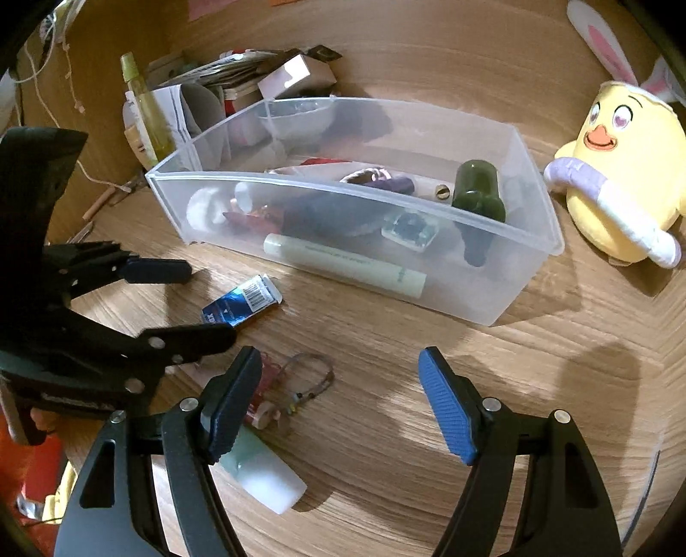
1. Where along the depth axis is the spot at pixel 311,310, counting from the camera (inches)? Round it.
6 in
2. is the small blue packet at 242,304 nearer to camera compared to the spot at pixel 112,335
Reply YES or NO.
NO
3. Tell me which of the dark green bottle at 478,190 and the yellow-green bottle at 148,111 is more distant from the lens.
the yellow-green bottle
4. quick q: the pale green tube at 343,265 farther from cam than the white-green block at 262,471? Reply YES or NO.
YES
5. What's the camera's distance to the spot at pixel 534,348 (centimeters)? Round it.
13 cm
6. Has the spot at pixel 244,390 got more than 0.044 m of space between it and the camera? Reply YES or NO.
YES
